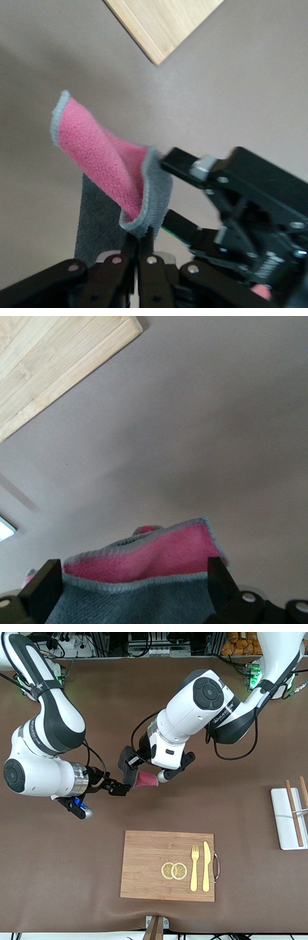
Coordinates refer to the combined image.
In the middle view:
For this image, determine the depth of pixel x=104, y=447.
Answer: 0.403 m.
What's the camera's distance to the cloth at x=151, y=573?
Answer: 0.163 m.
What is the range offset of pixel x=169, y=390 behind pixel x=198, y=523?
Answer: 0.137 m.
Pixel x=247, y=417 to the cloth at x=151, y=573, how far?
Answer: 0.236 m.
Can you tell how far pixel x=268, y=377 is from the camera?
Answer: 0.282 m.
